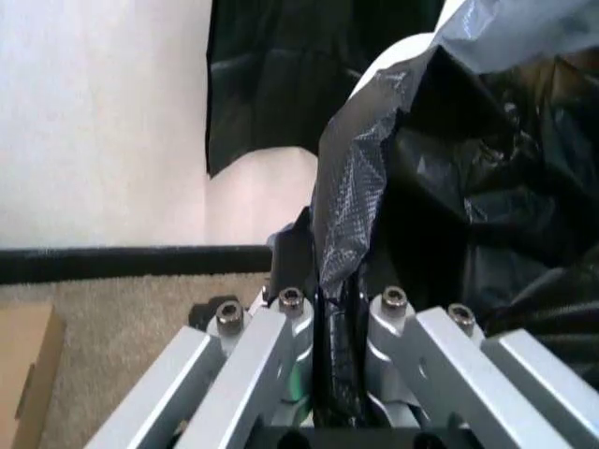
sensor-to-spot at (x=393, y=32) distance (m) ... 0.377
sensor-to-spot at (x=99, y=217) distance (m) ... 0.451
sensor-to-spot at (x=135, y=369) distance (m) ... 0.442
sensor-to-spot at (x=214, y=233) distance (m) ... 0.536
sensor-to-spot at (x=267, y=232) distance (m) ... 0.572
